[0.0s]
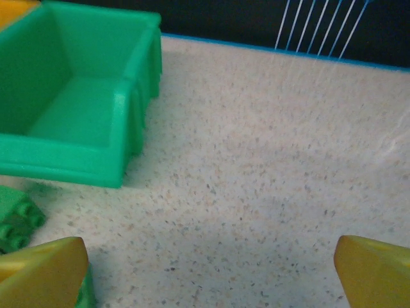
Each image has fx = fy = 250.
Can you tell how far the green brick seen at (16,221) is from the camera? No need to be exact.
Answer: 158 millimeters
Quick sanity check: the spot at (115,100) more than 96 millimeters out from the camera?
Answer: yes
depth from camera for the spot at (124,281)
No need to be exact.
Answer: 160 millimeters
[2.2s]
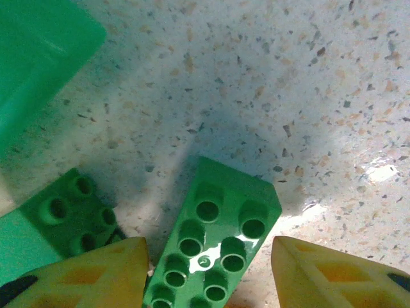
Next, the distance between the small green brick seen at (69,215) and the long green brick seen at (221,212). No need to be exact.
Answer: 54 millimeters
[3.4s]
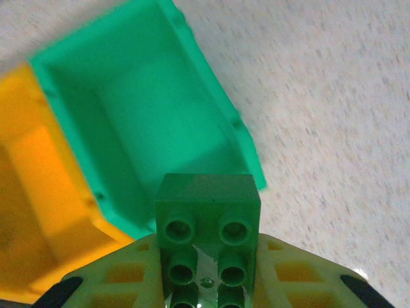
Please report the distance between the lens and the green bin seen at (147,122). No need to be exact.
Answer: 260 millimeters
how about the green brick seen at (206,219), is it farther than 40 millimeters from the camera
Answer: yes
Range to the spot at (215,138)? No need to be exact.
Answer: 253 millimeters
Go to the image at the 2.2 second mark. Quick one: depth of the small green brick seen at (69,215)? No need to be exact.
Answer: 90 millimeters
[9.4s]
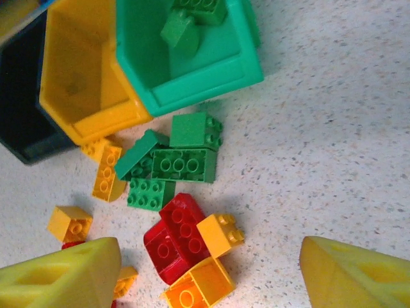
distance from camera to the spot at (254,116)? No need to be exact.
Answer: 243 millimeters
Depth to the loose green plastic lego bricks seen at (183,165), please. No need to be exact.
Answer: 256 millimeters
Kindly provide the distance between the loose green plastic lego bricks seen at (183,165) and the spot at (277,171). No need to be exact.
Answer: 93 millimeters
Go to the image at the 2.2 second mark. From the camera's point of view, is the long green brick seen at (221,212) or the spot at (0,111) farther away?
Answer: the long green brick seen at (221,212)
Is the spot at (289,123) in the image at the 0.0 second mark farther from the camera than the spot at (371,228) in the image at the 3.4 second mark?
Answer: yes
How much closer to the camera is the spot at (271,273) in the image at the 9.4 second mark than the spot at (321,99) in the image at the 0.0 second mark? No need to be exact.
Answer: 109 millimeters
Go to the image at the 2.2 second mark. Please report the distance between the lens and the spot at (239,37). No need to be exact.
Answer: 82 millimeters
